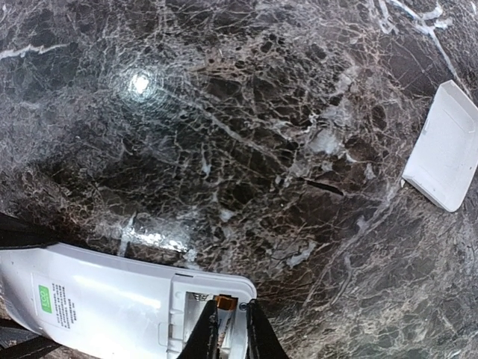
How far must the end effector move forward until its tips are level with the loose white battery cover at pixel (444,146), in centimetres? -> approx. 2.7 cm
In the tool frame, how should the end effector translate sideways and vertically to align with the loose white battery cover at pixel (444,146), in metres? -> right by 0.100 m / up by 0.062 m
